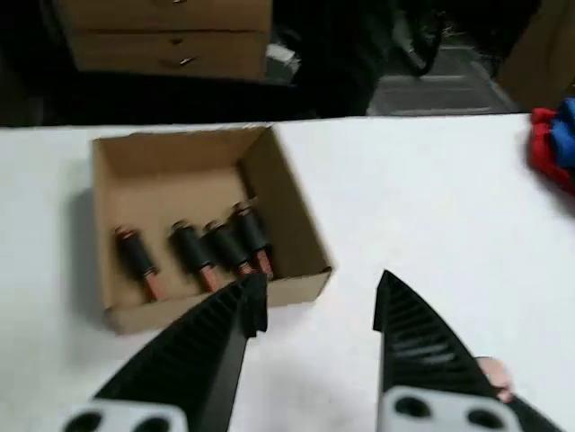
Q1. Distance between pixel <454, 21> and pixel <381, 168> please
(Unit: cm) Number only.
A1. 240

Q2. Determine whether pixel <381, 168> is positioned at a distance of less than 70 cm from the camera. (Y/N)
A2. Y.

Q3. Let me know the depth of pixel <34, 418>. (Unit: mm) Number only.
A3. 253

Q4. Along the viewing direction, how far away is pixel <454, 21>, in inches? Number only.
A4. 94

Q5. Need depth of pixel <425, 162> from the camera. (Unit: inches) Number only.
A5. 18

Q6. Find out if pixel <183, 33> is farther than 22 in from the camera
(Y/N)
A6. Y.

